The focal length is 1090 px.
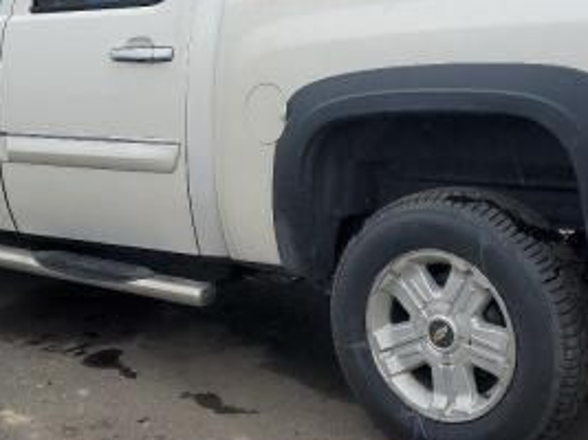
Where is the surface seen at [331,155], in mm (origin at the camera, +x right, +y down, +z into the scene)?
(118, -204, 3410)

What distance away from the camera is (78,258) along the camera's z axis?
4.17 meters

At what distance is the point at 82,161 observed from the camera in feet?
13.1

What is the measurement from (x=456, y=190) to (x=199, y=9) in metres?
1.07

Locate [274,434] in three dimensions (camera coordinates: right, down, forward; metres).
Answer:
(-0.06, 0.70, 3.59)

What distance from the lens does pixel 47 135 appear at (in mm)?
4088

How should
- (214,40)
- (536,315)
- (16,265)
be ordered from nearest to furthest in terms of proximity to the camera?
1. (536,315)
2. (214,40)
3. (16,265)

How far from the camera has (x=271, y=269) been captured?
367 cm

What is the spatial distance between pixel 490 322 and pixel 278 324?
1718 millimetres

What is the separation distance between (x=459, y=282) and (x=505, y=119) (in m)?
0.49

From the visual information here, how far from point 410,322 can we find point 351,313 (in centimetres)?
18

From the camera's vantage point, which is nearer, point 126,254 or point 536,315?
point 536,315

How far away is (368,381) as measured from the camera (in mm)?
3358

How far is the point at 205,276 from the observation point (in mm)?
4001

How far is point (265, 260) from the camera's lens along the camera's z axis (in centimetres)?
362

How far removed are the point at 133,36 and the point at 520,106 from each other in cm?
150

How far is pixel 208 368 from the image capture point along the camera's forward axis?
422cm

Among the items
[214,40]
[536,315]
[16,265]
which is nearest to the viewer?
[536,315]

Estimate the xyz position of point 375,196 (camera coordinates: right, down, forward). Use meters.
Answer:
(0.27, -0.08, 3.59)

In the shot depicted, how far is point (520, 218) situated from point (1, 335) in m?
2.49

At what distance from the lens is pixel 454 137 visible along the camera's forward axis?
3315mm
